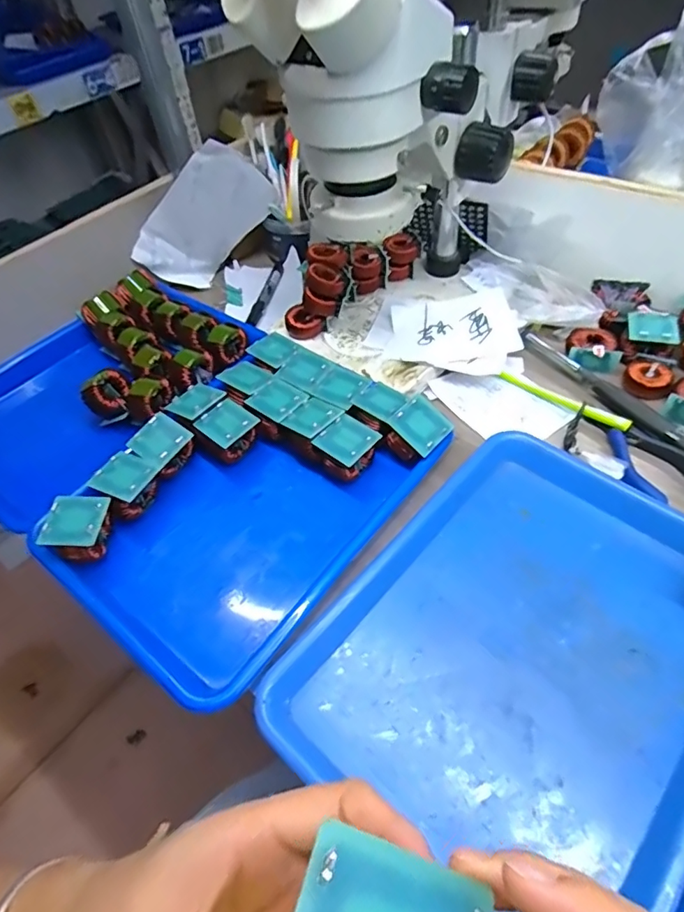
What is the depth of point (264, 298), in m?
0.68
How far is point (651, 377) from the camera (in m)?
0.52
